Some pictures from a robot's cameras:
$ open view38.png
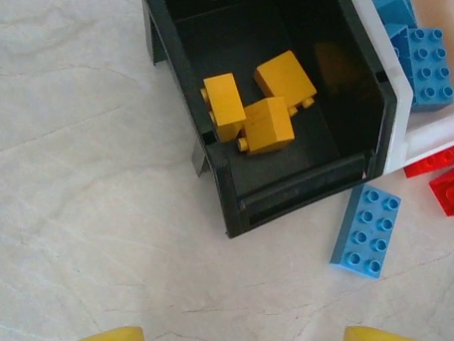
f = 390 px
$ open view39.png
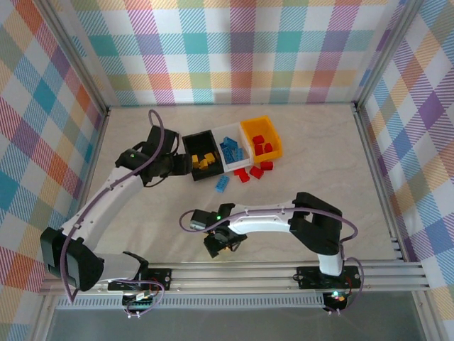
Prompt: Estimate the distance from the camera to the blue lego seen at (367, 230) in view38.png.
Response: Around 28.4 cm.

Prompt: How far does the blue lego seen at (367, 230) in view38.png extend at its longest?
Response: Around 6.3 cm.

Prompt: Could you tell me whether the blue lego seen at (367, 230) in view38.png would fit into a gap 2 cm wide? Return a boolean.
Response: False

